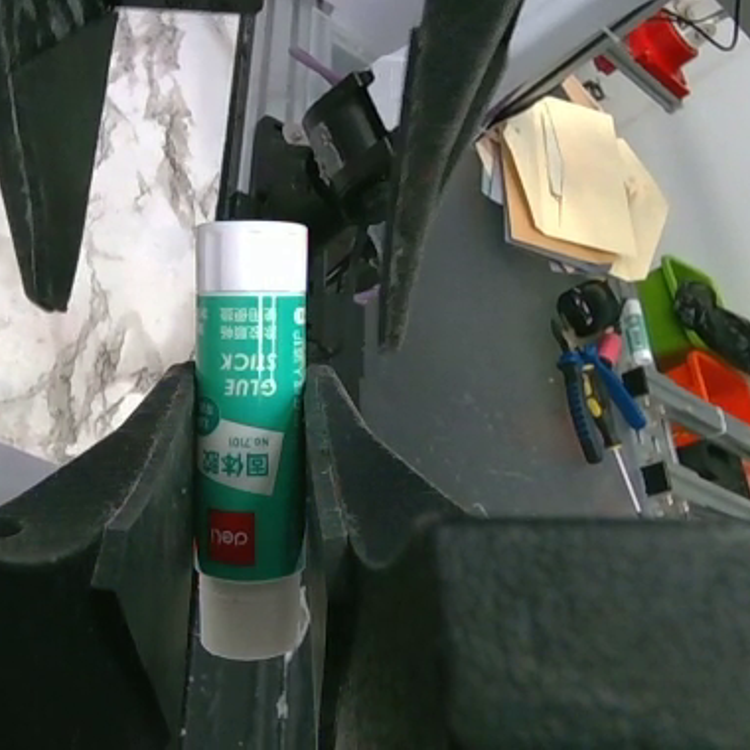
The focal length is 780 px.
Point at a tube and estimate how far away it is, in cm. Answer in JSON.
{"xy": [249, 261], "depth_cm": 13.0}
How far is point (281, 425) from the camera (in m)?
0.109
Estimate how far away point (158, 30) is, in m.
0.634
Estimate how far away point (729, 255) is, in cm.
242.7
